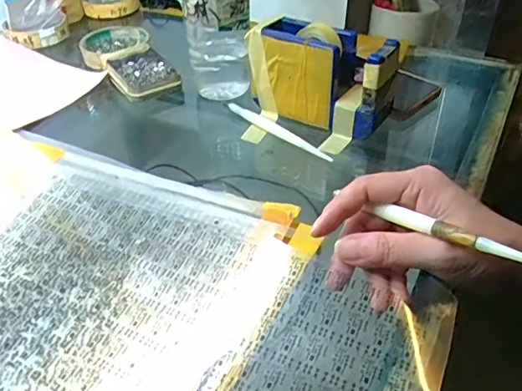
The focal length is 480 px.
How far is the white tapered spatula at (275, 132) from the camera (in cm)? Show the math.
Edge pixels: (227, 104), (332, 159)
Physical span ≈ 11.2 cm
Span in pixels = sqrt((332 - 227)^2 + (159 - 104)^2) = 119 px
Distance = focal length * physical span / span in pixels = 480 * 11.2 / 119 = 45.2 cm
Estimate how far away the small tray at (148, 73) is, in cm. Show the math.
Edge pixels: (113, 83), (171, 65)
Physical span ≈ 7.0 cm
Span in pixels = sqrt((171 - 113)^2 + (83 - 65)^2) = 61 px
Distance = focal length * physical span / span in pixels = 480 * 7.0 / 61 = 55.1 cm
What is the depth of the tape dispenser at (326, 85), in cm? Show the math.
Edge pixels: (247, 50), (408, 50)
Physical span ≈ 15.0 cm
Span in pixels = 408 - 247 = 161 px
Distance = focal length * physical span / span in pixels = 480 * 15.0 / 161 = 44.7 cm
